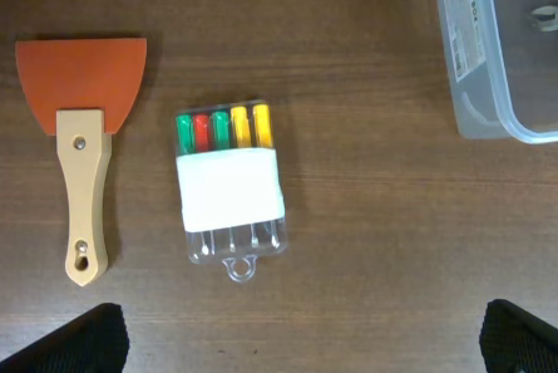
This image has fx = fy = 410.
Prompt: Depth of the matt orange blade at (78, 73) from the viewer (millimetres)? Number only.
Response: 299

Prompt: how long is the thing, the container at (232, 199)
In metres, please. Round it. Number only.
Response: 0.13

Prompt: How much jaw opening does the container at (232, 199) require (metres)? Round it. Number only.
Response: 0.07

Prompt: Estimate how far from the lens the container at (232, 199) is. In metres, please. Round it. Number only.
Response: 0.28

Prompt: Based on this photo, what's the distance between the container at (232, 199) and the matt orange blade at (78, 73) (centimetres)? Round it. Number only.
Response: 15

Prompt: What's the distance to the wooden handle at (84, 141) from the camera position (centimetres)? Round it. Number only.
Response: 30

